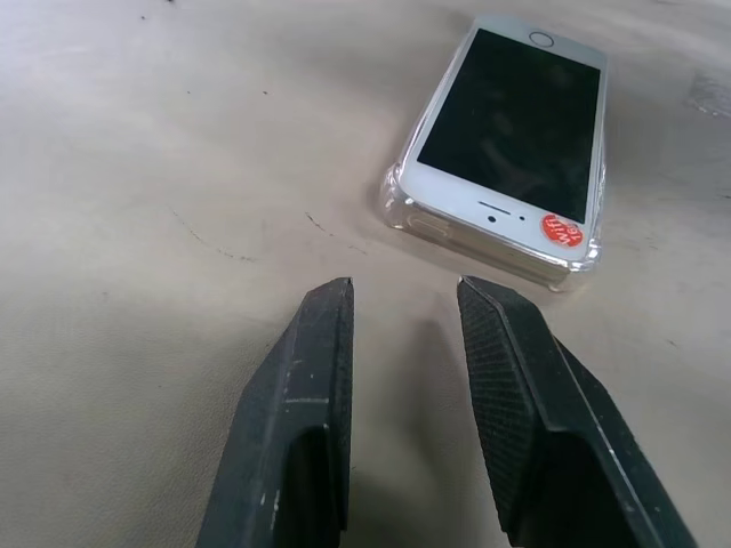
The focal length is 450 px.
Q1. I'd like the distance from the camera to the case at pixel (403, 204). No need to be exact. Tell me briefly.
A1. 117 mm from the camera.

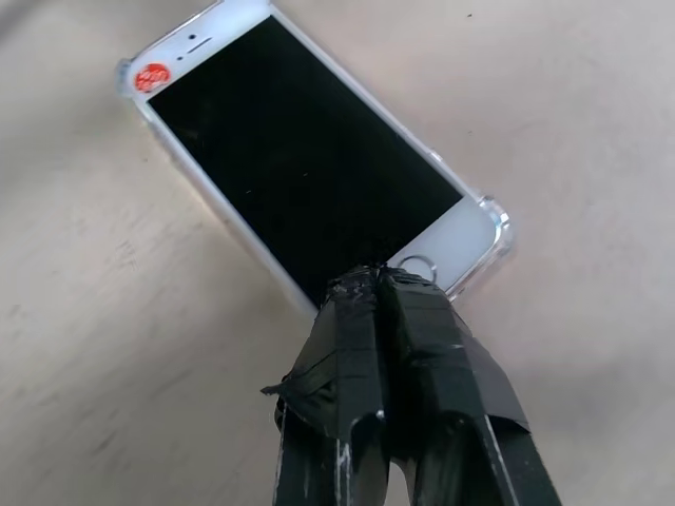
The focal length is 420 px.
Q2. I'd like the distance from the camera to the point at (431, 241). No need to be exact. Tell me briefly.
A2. 105 mm from the camera.

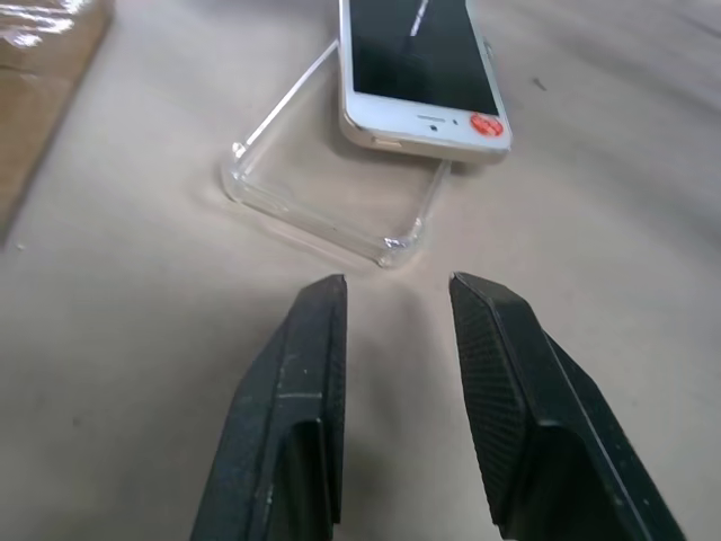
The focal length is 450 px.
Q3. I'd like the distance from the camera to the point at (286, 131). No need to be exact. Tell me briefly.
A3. 135 mm from the camera.

